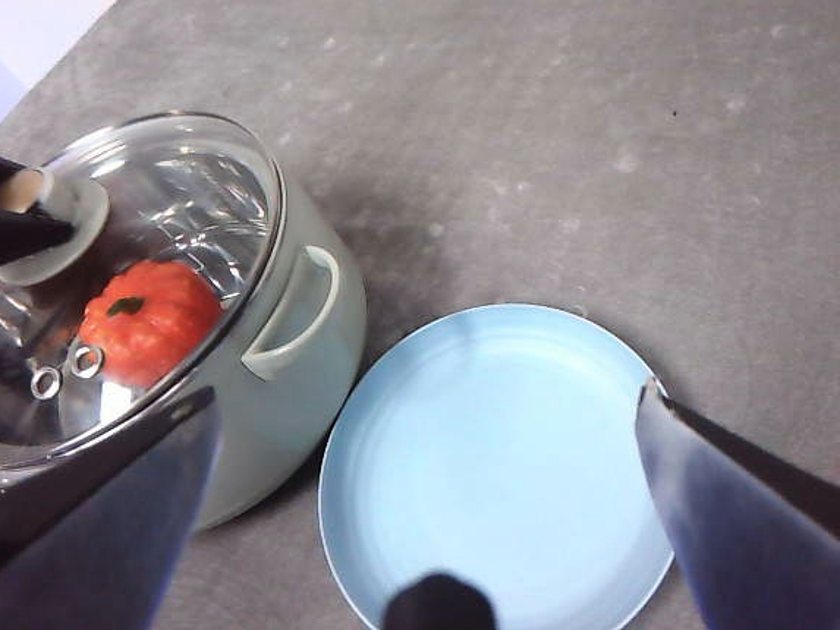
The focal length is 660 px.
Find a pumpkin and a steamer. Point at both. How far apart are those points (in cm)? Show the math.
Pumpkin: at (147, 320), depth ~ 37.7 cm
Steamer: at (279, 396), depth ~ 34.7 cm
Difference in the image plane ~ 9.0 cm
Depth difference = 37.7 - 34.7 = 3.0 cm
Total distance = sqrt(difference in the image plane**2 + depth difference**2) = sqrt(9.0**2 + 3.0**2) = 9.5 cm
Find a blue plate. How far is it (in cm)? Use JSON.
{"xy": [491, 456], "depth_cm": 38.0}
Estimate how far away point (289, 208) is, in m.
0.359
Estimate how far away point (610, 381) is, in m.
0.377
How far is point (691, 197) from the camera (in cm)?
44.1
